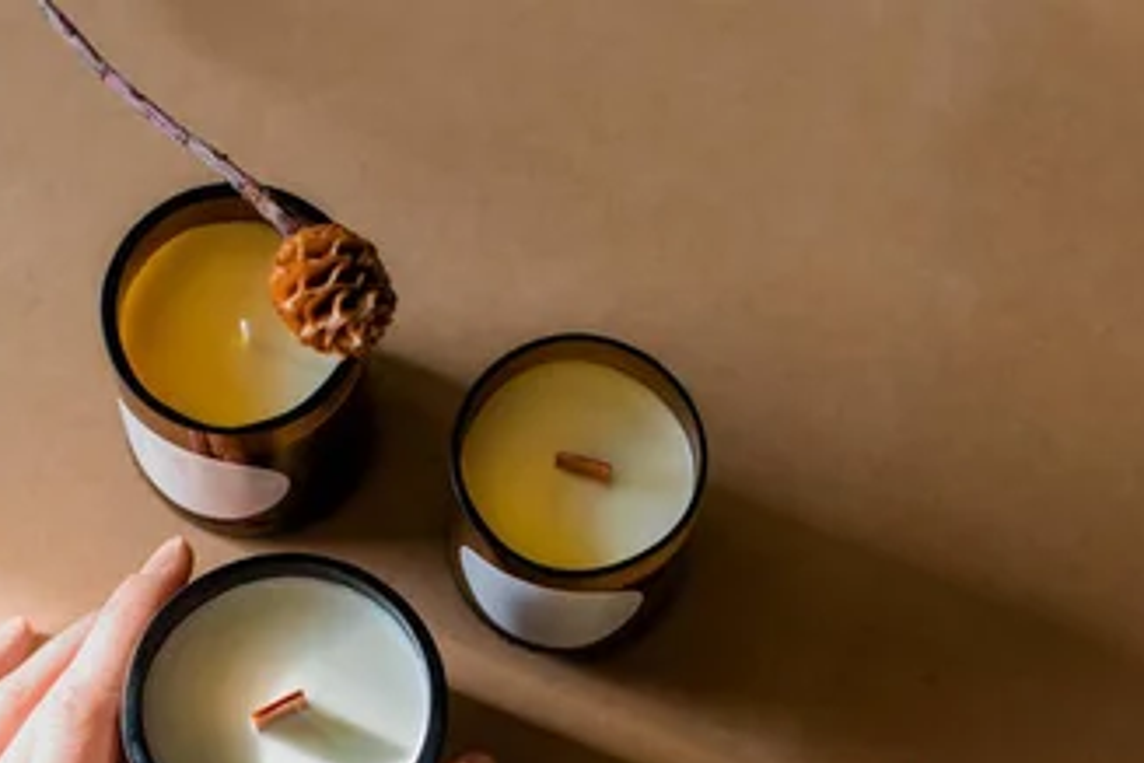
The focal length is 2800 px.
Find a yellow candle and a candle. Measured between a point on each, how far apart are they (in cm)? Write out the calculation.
Yellow candle: pixel (578, 498), depth ≈ 74.8 cm
Candle: pixel (225, 372), depth ≈ 75.0 cm
Gap in the image plane ≈ 10.0 cm
Depth gap = 75.0 − 74.8 = 0.2 cm
Total distance = √(gap in the image plane² + depth gap²) = √(10.0² + 0.2²) = 10.0 cm
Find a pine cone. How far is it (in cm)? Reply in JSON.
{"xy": [330, 288], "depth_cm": 69.1}
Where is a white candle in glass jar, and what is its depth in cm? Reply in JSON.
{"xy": [299, 750], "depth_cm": 73.2}
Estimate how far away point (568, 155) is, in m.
0.827
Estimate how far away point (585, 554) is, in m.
0.745
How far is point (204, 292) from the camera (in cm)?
75.1
